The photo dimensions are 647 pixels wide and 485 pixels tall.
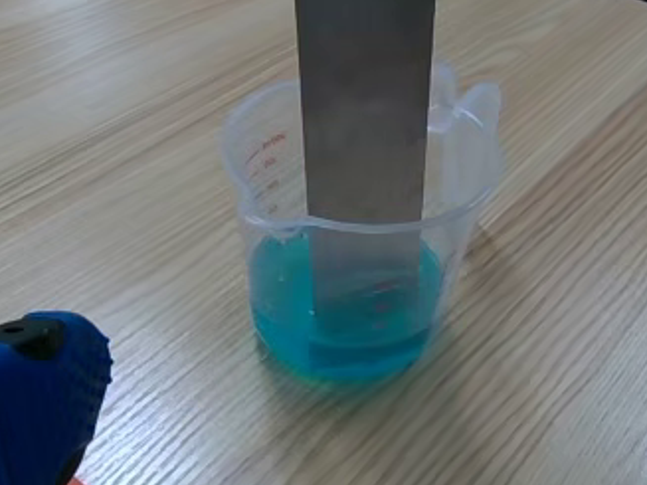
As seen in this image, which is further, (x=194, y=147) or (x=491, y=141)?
(x=194, y=147)

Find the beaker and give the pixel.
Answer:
[351,246]

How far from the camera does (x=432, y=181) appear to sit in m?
0.307

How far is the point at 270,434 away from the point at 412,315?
0.067 meters

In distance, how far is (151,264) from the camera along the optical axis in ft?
1.118

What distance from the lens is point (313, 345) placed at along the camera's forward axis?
28.0cm

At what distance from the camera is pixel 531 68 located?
1.621 feet

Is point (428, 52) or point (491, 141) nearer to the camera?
point (428, 52)

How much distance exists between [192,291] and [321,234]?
0.105 meters

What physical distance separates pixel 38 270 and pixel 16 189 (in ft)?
0.198

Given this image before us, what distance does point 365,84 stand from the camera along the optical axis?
0.219 meters

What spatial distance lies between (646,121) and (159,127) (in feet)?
0.908

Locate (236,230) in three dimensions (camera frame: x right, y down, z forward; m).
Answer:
(-0.040, -0.005, 0.360)

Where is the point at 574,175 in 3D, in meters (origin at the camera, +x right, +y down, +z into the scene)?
(0.132, -0.035, 0.410)

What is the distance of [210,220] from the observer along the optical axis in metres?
0.365

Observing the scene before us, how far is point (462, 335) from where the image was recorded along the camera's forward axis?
318mm

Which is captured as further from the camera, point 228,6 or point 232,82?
point 228,6

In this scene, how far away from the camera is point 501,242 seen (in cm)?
36.4
